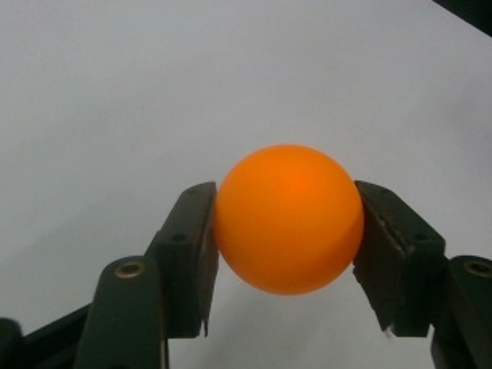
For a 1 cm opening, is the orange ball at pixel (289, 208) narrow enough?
No

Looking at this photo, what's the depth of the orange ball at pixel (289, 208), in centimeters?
7.0 cm

